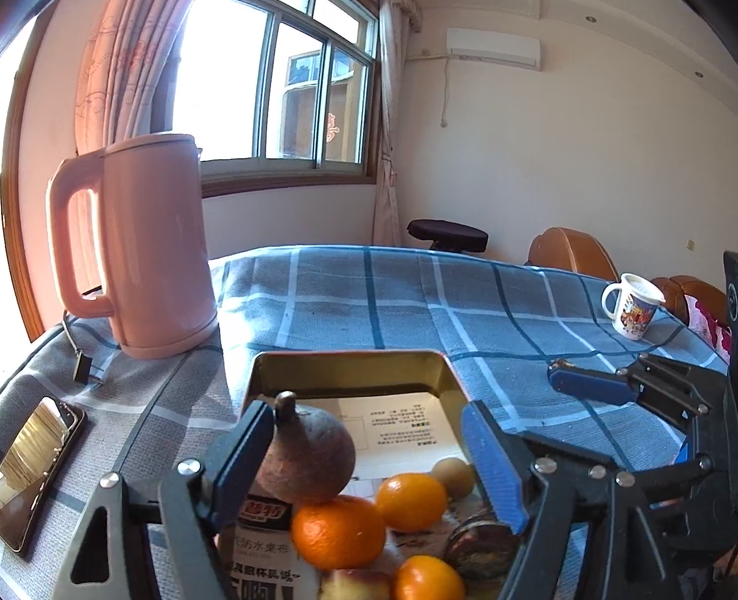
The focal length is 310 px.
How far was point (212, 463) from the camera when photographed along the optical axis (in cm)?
7.0

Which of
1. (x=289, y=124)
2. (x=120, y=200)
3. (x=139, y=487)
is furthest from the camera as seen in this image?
(x=289, y=124)

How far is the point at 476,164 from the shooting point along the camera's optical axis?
2246mm

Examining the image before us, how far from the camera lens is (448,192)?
2.421 meters

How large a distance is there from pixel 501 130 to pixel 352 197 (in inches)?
54.40

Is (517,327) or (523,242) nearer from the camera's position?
(517,327)

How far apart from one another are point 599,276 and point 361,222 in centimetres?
172.4

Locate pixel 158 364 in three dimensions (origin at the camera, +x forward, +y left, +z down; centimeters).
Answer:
(25.0, 21.5, 6.2)

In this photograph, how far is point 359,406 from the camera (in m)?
0.234

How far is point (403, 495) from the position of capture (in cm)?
13.3

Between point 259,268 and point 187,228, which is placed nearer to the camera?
point 187,228

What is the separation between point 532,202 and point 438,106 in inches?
44.70

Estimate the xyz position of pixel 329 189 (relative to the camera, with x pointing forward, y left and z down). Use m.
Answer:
(1.821, 0.246, -0.702)

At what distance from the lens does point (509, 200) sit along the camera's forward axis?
222.8 centimetres

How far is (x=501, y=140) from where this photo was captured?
2078 mm

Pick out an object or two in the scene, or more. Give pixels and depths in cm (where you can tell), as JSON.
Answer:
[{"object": "rectangular metal tin", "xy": [454, 378], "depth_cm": 20.8}, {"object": "dark round fruit", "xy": [479, 546], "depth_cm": 10.2}, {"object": "small tan fruit", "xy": [454, 477], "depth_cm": 15.6}, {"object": "orange", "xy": [338, 531], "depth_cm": 10.3}, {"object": "printed mug", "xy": [632, 309]}, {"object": "blue plaid tablecloth", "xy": [400, 294], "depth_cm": 40.6}]

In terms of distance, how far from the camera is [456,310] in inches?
16.02

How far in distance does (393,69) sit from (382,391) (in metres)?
2.450
